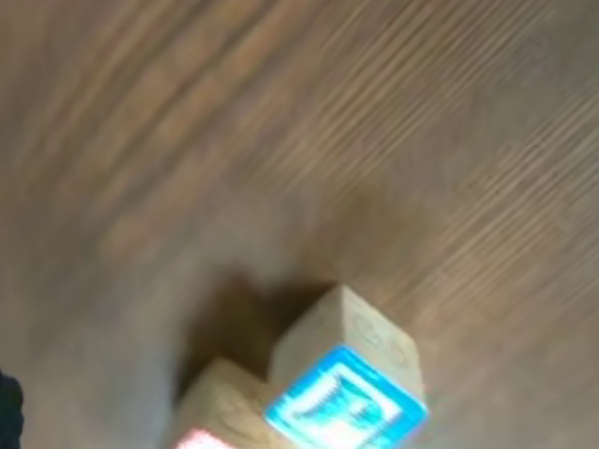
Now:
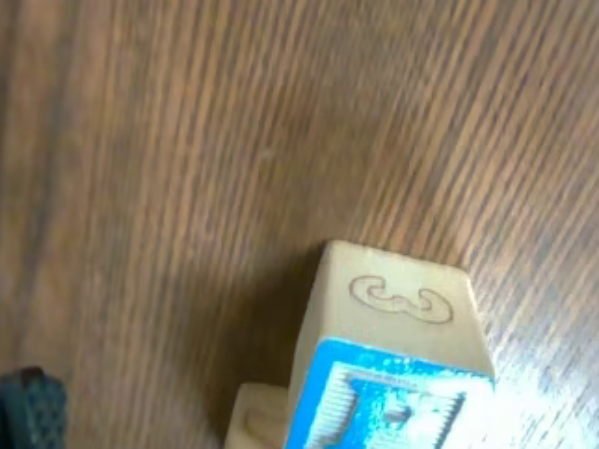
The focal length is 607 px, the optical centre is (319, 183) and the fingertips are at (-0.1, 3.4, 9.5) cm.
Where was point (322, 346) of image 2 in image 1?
[336, 349]
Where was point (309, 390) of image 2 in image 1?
[309, 375]
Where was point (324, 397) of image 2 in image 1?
[317, 384]
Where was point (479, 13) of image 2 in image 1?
[500, 189]
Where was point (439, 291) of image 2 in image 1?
[399, 344]
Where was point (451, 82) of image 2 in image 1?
[463, 221]
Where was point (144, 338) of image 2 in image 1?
[170, 296]
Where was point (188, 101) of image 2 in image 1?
[301, 158]
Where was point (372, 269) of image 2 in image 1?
[365, 313]
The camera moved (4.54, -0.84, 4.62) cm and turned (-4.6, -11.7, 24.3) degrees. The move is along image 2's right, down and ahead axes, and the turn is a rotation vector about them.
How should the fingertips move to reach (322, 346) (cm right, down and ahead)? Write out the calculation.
Match in image 1: (336, 349)
Lens distortion: small
With the camera's turn undone = (336, 349) rotated by (4.6, 11.7, -24.3) degrees = (516, 256)
Parallax in x = 516 - 322 = 194 px
Pixels from centre = 516 - 319 = 197 px
Depth = (focal length × move right - pixels from centre × move ahead) / parallax = (607 × 4.54 - 197 × 4.62) / 194 = (2755.78 - 910.14) / 194 = 1845.64 / 194 = 9.5 cm
Right of the camera = (x - centre x) × depth / focal length = (322 - 319) × 9.5 / 607 = 0.0 cm
Down from the camera = (y - centre y) × depth / focal length = (346 - 183) × 9.5 / 607 = 2.6 cm
Offset = (right, down, depth) - fingertips = (0.0, 2.6, 9.5) - (-0.1, 3.4, 9.5) = (0.1, -0.8, 0.0) cm
Is that point where the fingertips would close? yes
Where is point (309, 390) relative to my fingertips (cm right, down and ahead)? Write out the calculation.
Match in image 1: (309, 375)
Lens distortion: small
With the camera's turn undone = (309, 375) rotated by (4.6, 11.7, -24.3) degrees = (501, 290)
Parallax in x = 501 - 309 = 192 px
Pixels from centre = 501 - 319 = 182 px
Depth = (focal length × move right - pixels from centre × move ahead) / parallax = (607 × 4.54 - 182 × 4.62) / 192 = (2755.78 - 840.84) / 192 = 1914.94 / 192 = 10.0 cm
Right of the camera = (x - centre x) × depth / focal length = (309 - 319) × 10.0 / 607 = -0.2 cm
Down from the camera = (y - centre y) × depth / focal length = (390 - 183) × 10.0 / 607 = 3.4 cm
Offset = (right, down, depth) - fingertips = (-0.2, 3.4, 10.0) - (-0.1, 3.4, 9.5) = (-0.1, 0.0, 0.5) cm
Is that point where the fingertips would close? yes
